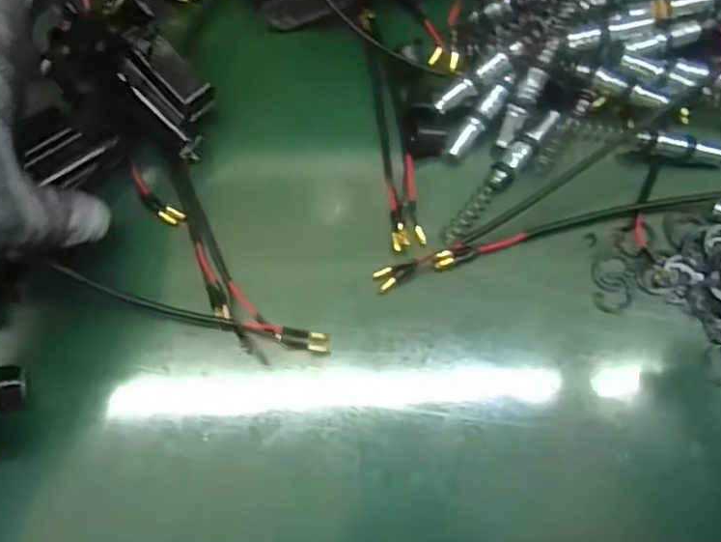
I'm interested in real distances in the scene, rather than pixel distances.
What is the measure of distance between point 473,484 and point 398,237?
0.974 feet

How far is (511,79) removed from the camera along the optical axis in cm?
32.5

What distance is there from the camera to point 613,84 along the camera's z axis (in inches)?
12.68

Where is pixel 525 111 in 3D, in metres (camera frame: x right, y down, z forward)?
(0.082, -0.078, 0.326)

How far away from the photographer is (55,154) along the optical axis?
1.073 ft

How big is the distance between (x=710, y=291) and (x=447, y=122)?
150 millimetres

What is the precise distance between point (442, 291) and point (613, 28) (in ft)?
0.495

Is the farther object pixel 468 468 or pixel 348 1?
pixel 468 468

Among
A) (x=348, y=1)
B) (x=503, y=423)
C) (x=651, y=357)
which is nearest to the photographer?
(x=651, y=357)

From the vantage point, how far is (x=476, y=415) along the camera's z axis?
0.546 meters

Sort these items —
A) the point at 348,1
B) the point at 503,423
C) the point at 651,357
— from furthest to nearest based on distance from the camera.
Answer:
the point at 503,423 → the point at 348,1 → the point at 651,357

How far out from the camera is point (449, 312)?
0.321 metres

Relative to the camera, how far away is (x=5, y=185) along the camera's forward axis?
0.246 m

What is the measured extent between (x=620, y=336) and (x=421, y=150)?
13.2 centimetres

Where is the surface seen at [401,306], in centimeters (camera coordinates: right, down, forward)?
(2.0, 1.7, 32.2)

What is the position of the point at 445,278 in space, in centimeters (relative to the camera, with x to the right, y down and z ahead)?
(4.2, 0.4, 32.7)

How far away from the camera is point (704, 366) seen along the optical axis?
1.003 ft

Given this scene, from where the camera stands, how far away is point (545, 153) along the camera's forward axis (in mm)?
330

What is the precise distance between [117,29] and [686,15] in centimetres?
27.4

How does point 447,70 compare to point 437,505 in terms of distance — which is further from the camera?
point 437,505

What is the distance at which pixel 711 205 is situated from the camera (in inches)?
12.52

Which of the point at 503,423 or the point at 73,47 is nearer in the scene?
the point at 73,47

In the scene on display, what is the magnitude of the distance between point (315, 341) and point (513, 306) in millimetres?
97
